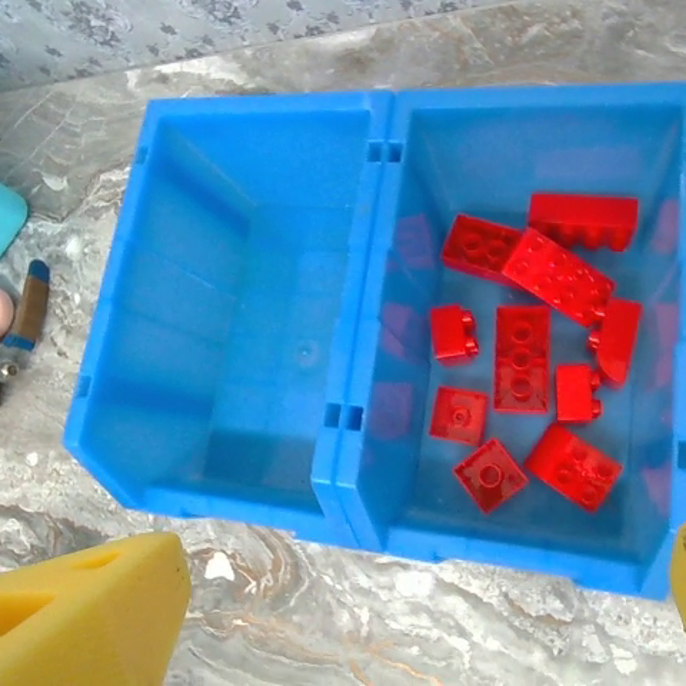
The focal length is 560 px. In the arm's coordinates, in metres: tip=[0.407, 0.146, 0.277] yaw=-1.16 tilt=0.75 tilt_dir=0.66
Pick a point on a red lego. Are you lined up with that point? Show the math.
Red lego: pixel (492, 478)
Spot straight below the gripper: (521, 518)
Offset right in the image ~ -0.014 m
Offset up in the image ~ 0.023 m
Image right, in the arm's axes = (cos(yaw), sin(yaw)) = (cos(-1.16), sin(-1.16)) = (0.399, -0.917)
Image up, in the arm's axes = (-sin(yaw), cos(yaw)) = (0.917, 0.399)
Move = offset right * image right + offset up * image up = -0.014 * (0.399, -0.917) + 0.023 * (0.917, 0.399) = (0.016, 0.022) m
Target = tip + move = (0.407, 0.146) + (0.016, 0.022) = (0.423, 0.168) m
Distance to move = sqrt(0.016**2 + 0.022**2) = 0.027 m
Lined up (within 0.02 m)? 0.027 >= 0.02, so no
